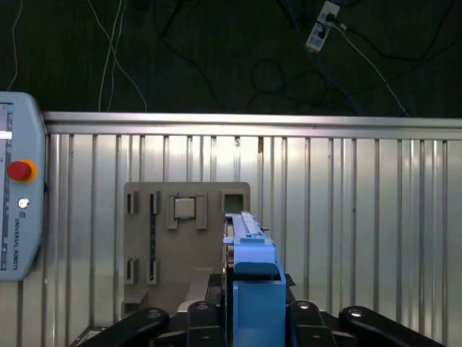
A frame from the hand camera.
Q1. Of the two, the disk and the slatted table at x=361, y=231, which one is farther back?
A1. the slatted table

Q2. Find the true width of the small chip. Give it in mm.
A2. 32 mm

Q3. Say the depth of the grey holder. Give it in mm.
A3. 470 mm

